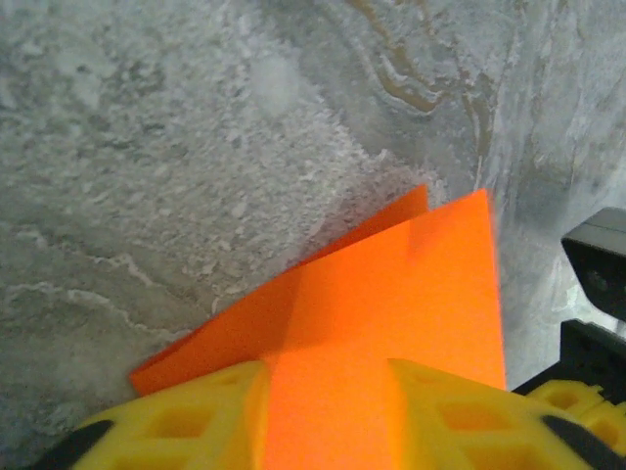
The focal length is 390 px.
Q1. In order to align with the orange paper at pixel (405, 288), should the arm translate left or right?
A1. Right for the orange paper at pixel (405, 288).

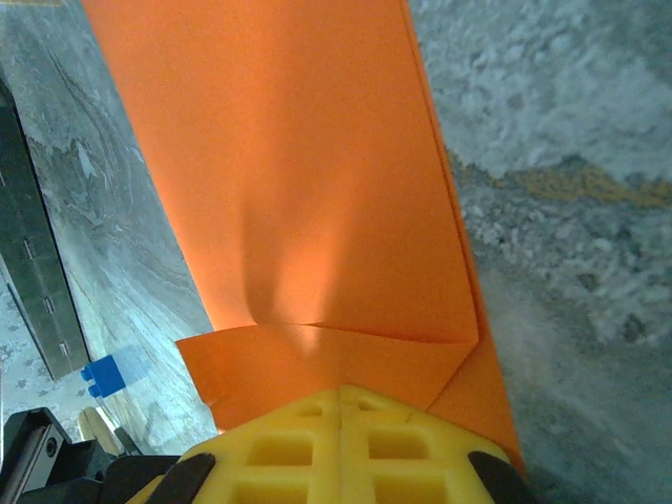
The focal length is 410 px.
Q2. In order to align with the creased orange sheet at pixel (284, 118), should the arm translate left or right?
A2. Left for the creased orange sheet at pixel (284, 118).

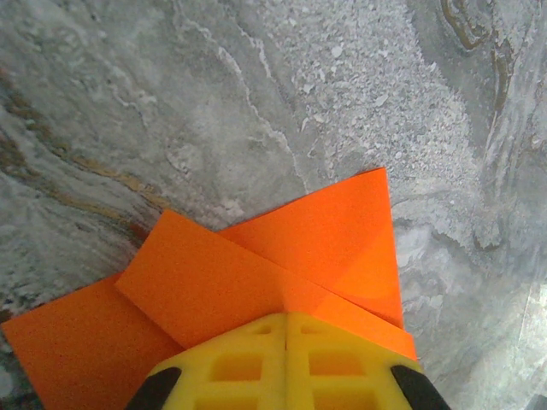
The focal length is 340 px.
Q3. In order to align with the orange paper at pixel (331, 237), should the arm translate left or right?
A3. Right for the orange paper at pixel (331, 237).

